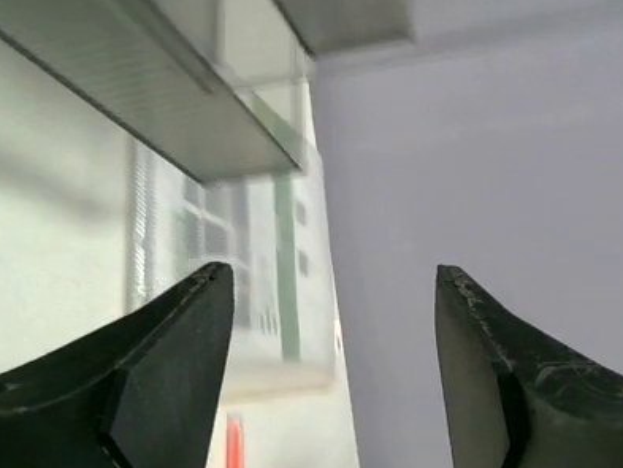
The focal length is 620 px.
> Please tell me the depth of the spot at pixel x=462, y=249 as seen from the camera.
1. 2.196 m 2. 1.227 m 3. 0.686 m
3
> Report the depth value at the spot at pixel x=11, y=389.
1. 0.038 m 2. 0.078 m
2
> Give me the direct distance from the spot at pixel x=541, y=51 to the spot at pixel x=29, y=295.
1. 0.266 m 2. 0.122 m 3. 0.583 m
3
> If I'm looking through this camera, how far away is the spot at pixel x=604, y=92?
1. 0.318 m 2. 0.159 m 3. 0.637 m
3
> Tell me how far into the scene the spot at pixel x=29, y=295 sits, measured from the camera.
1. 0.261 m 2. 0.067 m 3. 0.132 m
1
